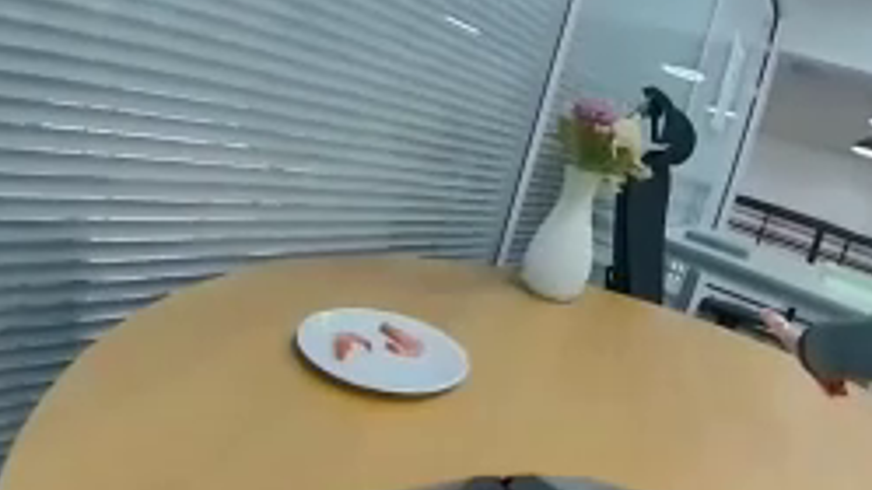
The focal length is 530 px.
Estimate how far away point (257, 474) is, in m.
0.306
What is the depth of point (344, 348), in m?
0.471
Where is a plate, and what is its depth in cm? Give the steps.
Location: (383, 348)
Endpoints: (294, 338), (467, 367)
Apparent size = sqrt((467 - 294)**2 + (367 - 338)**2) = 175 px
Physical size ~ 16.5 cm
Depth = focal length * physical size / apparent size = 530 * 16.5 / 175 = 50.0 cm
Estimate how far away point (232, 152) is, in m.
0.569
